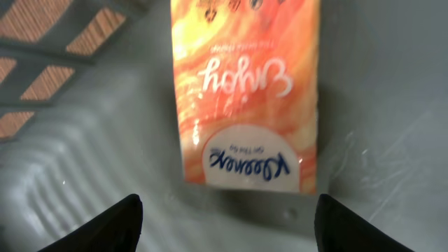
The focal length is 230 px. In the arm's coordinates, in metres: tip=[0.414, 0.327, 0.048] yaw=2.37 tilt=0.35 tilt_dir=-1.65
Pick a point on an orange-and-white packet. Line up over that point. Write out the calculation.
Orange-and-white packet: pixel (246, 40)
Spot straight below the gripper: (232, 186)
Gap right in the picture ≈ 0.008 m
Gap up in the picture ≈ 0.065 m
Picture right, in the arm's axes = (cos(yaw), sin(yaw)) = (cos(2.37), sin(2.37)) = (-0.717, 0.697)
Picture up, in the arm's axes = (-sin(yaw), cos(yaw)) = (-0.697, -0.717)
Move = gap right × picture right + gap up × picture up = 0.008 × (-0.717, 0.697) + 0.065 × (-0.697, -0.717) = (-0.051, -0.041) m
Target = tip + move = (0.414, 0.327) + (-0.051, -0.041) = (0.363, 0.286) m
Length of the move = √((-0.051)² + (-0.041)²) = 0.065 m
Lined up before moving (within 0.02 m)? 0.065 ≥ 0.02, so no
